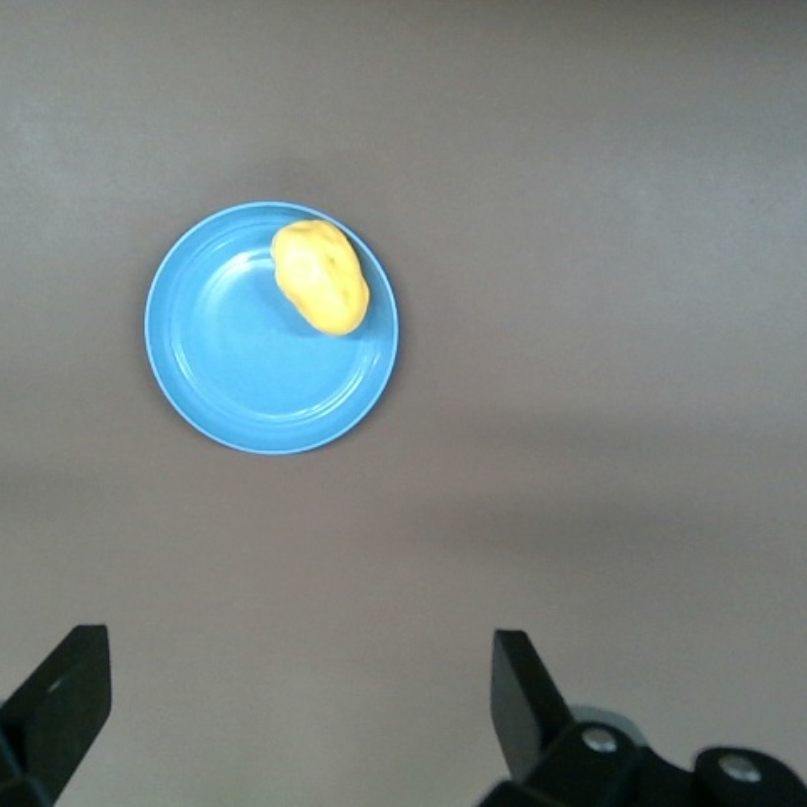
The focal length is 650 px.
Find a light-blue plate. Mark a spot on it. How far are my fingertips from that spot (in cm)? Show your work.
Where the fingertips would meet: pixel (307, 643), depth ≈ 16.4 cm
Light-blue plate: pixel (263, 382), depth ≈ 53.7 cm
Forward = object depth - fingertip depth = 53.7 - 16.4 = 37.3 cm
Right of the fingertips ≈ -6.1 cm
Down from the fingertips ≈ -7.9 cm
Distance = √(forward² + right² + down²) = √(37.3² + (-6.1)² + (-7.9)²) = 38.6 cm
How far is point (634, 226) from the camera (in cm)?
52.7
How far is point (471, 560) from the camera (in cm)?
57.9
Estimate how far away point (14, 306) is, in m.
0.528
